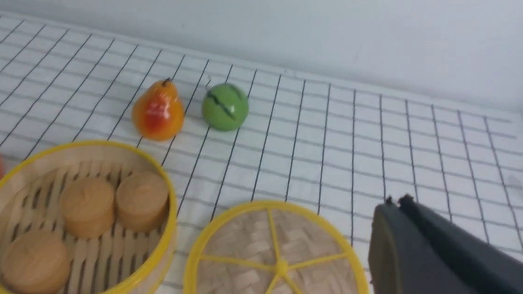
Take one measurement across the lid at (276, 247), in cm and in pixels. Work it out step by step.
Actual size ≈ 20.7 cm
Edges: (192, 247), (351, 247)
Apparent size = 351 - 192 = 159 px
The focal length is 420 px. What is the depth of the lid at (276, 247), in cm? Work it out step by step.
Distance = focal length × actual size / apparent size = 420 × 20.7 / 159 = 54.7 cm
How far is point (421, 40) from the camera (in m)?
0.772
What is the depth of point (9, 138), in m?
0.668
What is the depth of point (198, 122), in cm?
72.4
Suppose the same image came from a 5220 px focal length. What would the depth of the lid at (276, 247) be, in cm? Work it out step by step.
Distance = focal length × actual size / apparent size = 5220 × 20.7 / 159 = 679.6 cm
